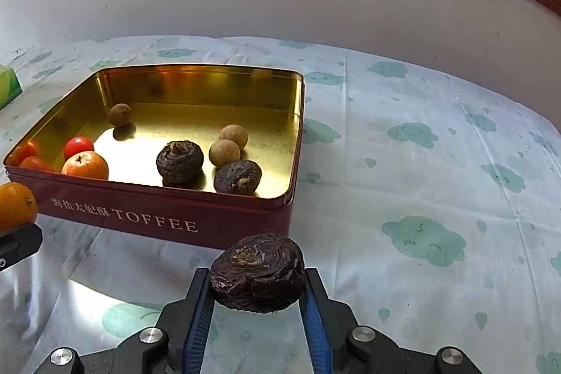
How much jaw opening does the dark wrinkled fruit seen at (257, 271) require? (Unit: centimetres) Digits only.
3.6
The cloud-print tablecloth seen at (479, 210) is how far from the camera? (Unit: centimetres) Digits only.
22.3
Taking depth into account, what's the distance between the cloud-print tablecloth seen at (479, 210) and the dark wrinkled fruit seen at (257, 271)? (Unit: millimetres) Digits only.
235
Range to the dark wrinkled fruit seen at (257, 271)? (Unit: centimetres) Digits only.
10.6
